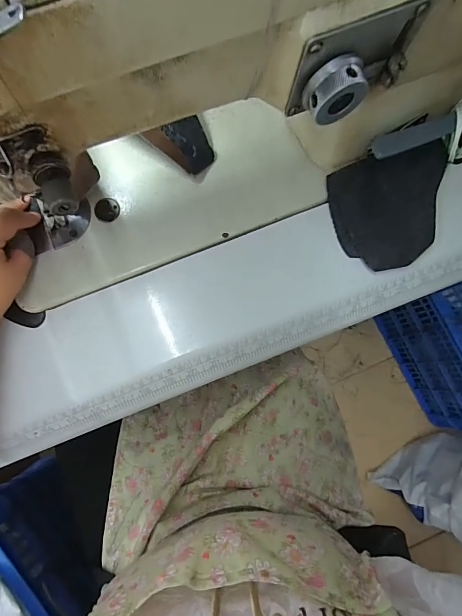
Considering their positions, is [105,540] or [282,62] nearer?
[282,62]

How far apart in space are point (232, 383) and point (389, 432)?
0.718 m

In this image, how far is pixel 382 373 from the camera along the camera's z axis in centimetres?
105.1

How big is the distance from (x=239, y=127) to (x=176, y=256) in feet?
0.501

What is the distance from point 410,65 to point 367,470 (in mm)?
971

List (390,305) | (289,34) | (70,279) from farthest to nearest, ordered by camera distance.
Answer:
(390,305) → (70,279) → (289,34)

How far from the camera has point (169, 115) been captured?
0.832 ft

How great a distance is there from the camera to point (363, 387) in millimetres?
1045

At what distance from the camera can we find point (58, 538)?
0.537 metres

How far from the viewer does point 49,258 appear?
35.5 centimetres

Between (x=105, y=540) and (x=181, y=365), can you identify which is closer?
(x=181, y=365)

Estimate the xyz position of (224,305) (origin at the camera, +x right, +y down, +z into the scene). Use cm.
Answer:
(-0.8, 0.0, 36.5)

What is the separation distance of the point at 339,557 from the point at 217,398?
275 mm

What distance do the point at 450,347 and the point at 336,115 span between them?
752 mm

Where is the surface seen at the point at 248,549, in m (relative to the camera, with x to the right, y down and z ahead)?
(0.012, 0.169, 0.242)

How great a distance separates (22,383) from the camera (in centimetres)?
33.4

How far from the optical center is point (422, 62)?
0.957 feet

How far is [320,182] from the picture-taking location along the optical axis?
386 millimetres

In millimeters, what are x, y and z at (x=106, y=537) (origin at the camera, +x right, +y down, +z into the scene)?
(-162, 297, 437)

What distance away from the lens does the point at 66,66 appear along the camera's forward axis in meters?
0.184

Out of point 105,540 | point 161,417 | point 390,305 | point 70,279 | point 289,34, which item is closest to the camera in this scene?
point 289,34

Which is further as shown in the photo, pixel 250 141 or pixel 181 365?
pixel 250 141

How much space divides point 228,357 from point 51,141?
9.13 inches
